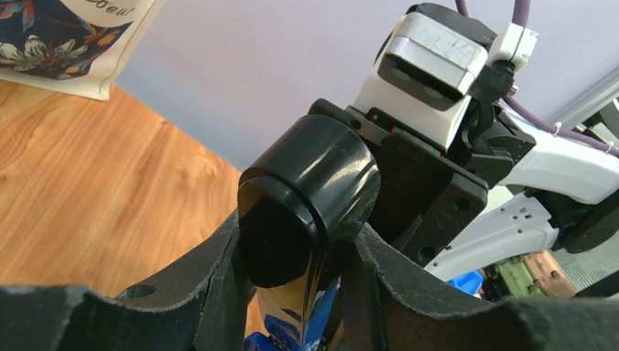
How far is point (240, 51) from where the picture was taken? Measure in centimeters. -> The depth is 63.1 cm.
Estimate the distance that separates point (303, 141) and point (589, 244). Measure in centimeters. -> Roughly 49.8 cm.
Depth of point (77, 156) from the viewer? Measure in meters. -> 0.433 m.
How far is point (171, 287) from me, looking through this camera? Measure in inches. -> Close to 2.9 in.
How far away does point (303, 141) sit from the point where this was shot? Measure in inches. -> That's 4.8 in.
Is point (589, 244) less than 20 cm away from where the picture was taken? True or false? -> False.
